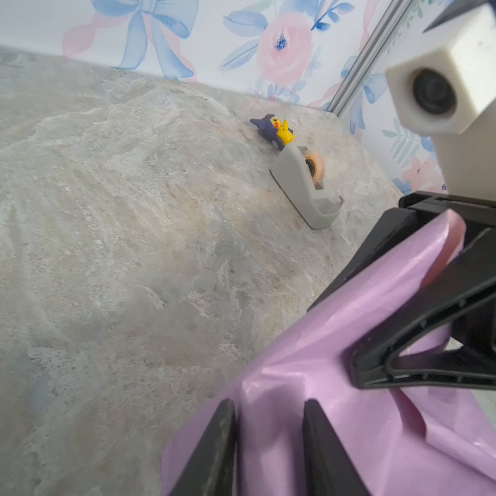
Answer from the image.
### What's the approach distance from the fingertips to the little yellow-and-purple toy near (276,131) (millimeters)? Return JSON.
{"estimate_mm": 431}

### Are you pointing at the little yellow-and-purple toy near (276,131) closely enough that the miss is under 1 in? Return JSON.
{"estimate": false}

